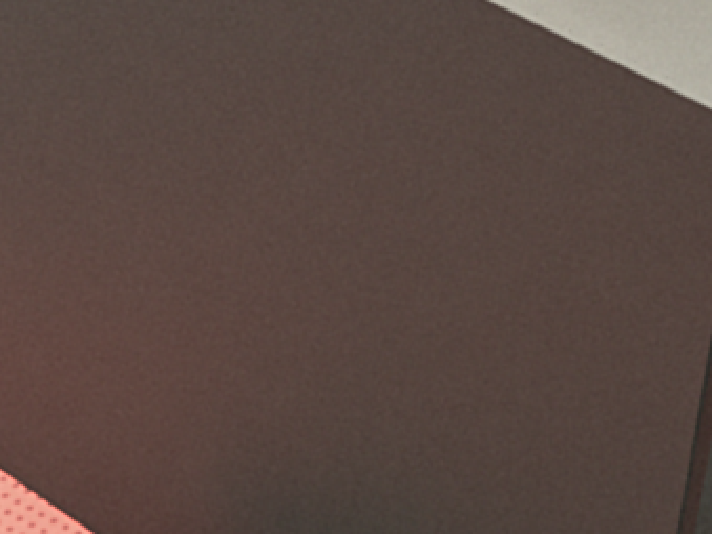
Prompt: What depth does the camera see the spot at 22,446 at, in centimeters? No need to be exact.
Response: about 111 cm

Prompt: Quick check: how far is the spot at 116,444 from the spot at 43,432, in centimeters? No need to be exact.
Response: about 7 cm

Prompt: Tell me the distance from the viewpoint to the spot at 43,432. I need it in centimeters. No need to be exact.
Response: about 108 cm

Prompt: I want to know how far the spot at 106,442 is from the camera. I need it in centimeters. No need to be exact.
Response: about 103 cm

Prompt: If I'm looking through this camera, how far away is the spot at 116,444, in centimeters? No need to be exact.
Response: about 102 cm

